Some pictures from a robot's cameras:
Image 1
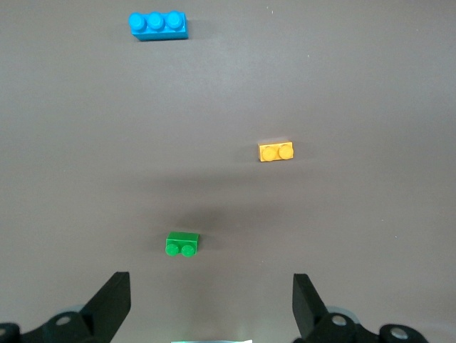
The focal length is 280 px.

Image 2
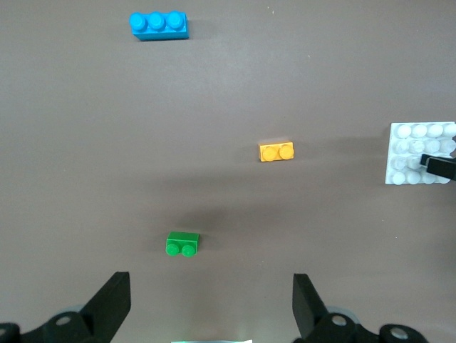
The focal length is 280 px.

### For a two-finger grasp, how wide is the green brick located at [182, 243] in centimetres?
6.6 cm

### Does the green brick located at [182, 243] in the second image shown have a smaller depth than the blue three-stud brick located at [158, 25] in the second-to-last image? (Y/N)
N

